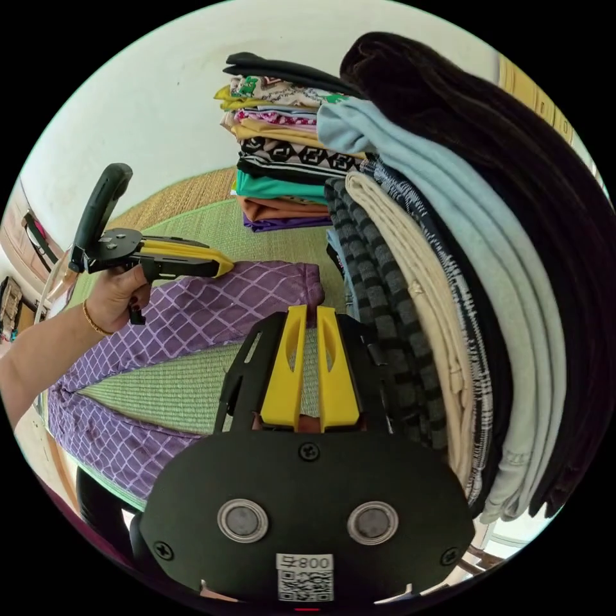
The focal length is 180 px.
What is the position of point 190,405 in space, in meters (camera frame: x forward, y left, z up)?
(0.223, 0.185, -0.143)

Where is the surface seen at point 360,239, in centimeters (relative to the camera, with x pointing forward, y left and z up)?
(17.9, -5.3, 7.9)

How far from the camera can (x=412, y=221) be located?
0.122 metres

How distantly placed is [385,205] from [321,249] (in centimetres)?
21.5

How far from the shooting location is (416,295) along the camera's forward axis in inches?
5.02

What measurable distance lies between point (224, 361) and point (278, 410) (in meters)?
0.229

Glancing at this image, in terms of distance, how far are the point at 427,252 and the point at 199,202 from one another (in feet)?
2.012

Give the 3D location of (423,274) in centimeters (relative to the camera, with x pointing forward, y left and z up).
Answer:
(11.7, -8.4, 2.9)

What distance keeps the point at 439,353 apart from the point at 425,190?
0.369ft

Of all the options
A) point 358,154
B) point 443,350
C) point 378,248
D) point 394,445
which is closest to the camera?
point 394,445

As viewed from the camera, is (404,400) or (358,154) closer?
(404,400)

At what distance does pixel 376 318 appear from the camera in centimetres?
14.7

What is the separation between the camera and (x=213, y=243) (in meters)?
0.359

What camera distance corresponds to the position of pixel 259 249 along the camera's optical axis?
34.7 cm

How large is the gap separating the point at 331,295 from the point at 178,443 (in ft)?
1.151

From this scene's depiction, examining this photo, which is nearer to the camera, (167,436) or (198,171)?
(167,436)

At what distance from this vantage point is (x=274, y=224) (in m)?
0.360

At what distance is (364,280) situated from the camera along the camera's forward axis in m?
0.163

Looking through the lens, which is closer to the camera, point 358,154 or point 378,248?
point 378,248

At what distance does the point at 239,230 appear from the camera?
372 millimetres

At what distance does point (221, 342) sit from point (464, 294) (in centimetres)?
29.3

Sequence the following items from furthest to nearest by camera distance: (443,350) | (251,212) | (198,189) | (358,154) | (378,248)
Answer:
(198,189)
(251,212)
(358,154)
(378,248)
(443,350)

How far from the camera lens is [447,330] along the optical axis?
0.107m
